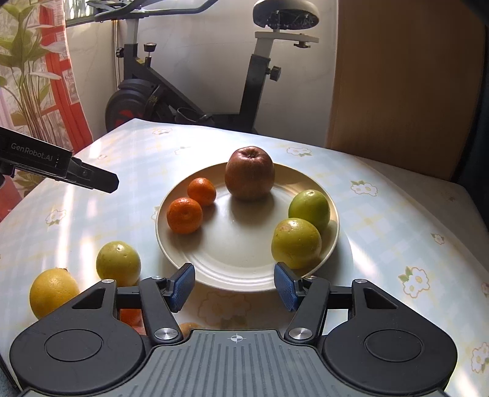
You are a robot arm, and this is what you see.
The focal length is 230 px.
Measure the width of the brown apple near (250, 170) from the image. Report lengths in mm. 58 mm
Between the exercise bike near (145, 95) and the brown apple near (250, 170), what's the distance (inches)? 33 in
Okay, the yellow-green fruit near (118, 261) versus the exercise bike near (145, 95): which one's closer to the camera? The yellow-green fruit
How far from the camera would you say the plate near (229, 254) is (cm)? 22 cm
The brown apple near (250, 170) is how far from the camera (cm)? 25 cm
